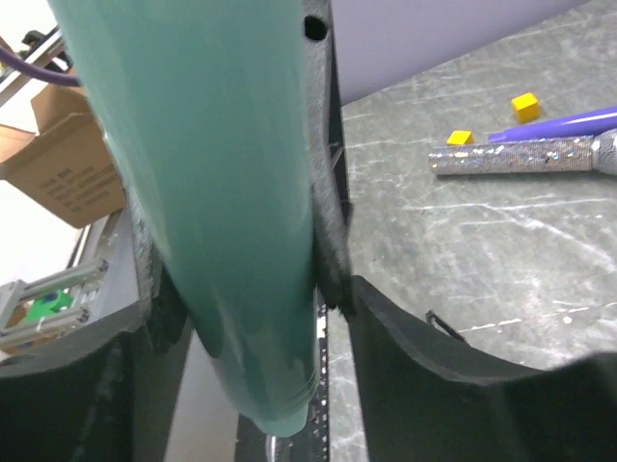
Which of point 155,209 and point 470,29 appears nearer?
point 155,209

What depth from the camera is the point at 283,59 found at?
73 millimetres

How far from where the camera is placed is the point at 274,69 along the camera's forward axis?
7.2cm

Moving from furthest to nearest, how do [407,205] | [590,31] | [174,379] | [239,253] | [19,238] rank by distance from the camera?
[19,238] > [590,31] > [407,205] > [174,379] > [239,253]

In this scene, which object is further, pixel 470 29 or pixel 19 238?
pixel 19 238

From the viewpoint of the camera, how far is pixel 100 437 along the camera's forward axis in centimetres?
7.0

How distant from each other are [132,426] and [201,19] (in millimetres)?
78

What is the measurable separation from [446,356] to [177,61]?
2.65 inches

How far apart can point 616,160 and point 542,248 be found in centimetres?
11.8

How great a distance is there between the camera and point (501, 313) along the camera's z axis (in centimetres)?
45.0

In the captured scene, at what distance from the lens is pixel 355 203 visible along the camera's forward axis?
2.125 ft

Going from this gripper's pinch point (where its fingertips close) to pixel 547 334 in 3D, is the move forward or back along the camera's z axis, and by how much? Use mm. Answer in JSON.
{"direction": "forward", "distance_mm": 270}

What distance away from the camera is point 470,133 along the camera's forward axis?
592mm

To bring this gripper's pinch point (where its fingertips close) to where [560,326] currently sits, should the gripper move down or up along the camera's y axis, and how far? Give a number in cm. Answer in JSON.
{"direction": "down", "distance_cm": 7.5}

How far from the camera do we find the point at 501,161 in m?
0.53

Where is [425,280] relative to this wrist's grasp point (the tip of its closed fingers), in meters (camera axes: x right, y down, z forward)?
(0.155, 0.042, 0.365)

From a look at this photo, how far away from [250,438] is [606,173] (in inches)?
20.15

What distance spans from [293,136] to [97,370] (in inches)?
2.19

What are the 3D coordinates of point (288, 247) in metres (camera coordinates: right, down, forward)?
(-0.005, 0.004, 0.100)

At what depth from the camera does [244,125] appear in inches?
2.93

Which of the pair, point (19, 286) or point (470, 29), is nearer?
point (470, 29)

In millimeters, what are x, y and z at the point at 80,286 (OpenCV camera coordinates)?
(-495, 120, 877)

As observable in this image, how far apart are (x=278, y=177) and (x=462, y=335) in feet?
1.39

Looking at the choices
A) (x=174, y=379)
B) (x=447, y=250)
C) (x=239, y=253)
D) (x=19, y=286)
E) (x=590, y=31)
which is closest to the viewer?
(x=239, y=253)

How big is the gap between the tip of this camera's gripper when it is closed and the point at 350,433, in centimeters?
36.0

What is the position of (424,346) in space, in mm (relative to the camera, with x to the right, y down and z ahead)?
(22, 22, 82)

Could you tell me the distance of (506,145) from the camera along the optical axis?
1.744 ft
